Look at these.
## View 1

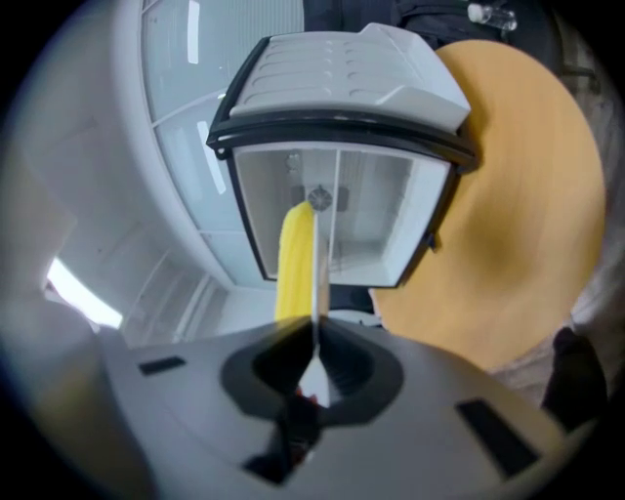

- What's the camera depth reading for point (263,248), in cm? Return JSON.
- {"result_cm": 39.0}
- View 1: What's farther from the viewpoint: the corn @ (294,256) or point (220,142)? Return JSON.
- {"result": "point (220,142)"}
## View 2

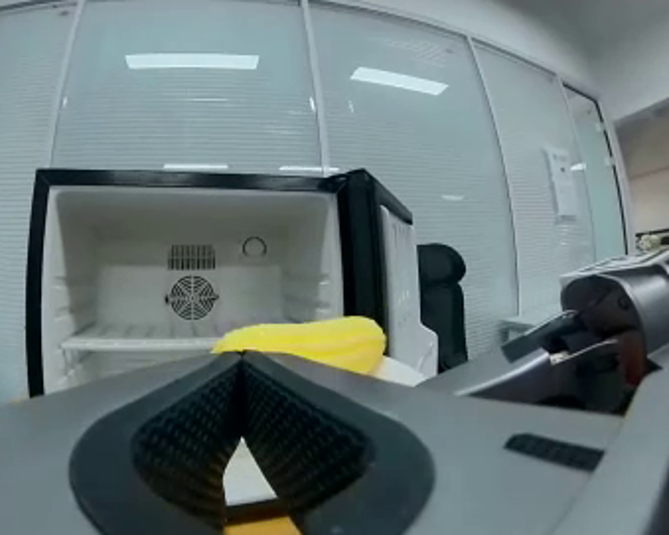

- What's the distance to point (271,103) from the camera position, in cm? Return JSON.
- {"result_cm": 103.0}
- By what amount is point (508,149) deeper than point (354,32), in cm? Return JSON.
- {"result_cm": 40.3}
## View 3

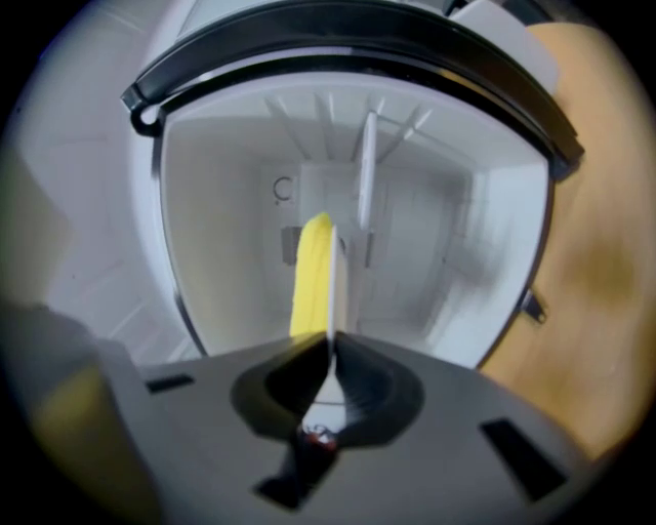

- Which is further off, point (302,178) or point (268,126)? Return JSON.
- {"result": "point (302,178)"}
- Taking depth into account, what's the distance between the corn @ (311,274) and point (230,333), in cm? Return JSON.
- {"result_cm": 19.3}
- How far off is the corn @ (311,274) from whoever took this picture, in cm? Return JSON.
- {"result_cm": 12.7}
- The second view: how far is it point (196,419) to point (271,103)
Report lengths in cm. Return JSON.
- {"result_cm": 118.4}
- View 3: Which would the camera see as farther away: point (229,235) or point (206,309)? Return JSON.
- {"result": "point (229,235)"}
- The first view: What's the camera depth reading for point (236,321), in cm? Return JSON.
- {"result_cm": 182.1}
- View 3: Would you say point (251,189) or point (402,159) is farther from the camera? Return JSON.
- {"result": "point (251,189)"}
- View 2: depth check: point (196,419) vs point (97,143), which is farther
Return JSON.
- {"result": "point (97,143)"}
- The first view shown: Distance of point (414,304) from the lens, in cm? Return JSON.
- {"result_cm": 36.8}
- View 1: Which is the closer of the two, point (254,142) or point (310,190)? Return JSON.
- {"result": "point (254,142)"}
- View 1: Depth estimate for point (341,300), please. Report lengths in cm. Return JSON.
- {"result_cm": 138.4}
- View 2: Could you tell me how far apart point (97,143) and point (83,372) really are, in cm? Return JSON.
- {"result_cm": 86.6}
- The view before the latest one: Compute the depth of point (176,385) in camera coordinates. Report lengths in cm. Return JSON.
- {"result_cm": 7.9}
